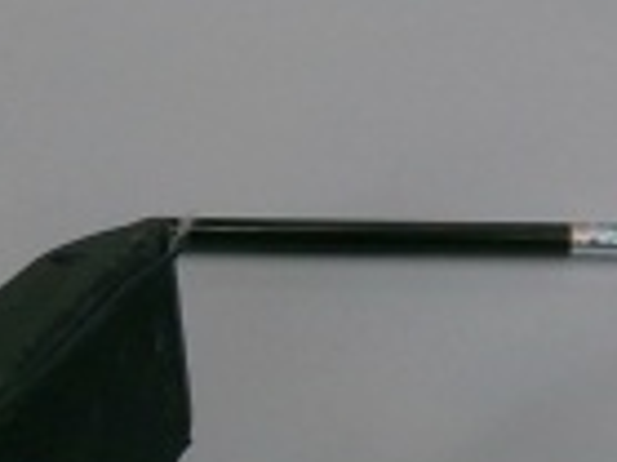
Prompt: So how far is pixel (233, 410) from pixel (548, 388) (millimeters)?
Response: Best guess: 65mm.

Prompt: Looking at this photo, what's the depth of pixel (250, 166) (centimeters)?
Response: Looks like 24.7cm.

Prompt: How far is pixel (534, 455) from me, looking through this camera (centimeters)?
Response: Depth: 18.8cm.

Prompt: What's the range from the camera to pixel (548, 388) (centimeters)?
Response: About 19.8cm.

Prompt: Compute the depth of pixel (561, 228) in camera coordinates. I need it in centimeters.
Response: Its depth is about 22.2cm.

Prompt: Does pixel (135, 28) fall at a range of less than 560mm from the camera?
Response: Yes

